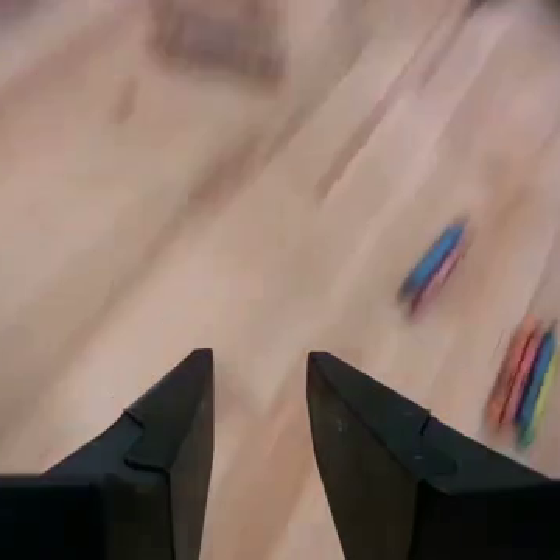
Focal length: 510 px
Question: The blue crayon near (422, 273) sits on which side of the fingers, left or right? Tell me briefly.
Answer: Right, no doubt.

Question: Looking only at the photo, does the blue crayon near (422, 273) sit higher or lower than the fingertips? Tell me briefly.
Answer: The blue crayon near (422, 273) is higher in the photo.

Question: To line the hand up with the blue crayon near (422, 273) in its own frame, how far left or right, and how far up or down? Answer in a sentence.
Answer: It's 127 mm to the right and 53 mm down.

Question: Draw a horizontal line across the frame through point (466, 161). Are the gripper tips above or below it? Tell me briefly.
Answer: In the frame, the gripper tips are below point (466, 161).

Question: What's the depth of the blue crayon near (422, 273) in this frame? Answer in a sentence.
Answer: I'd say 340 mm.

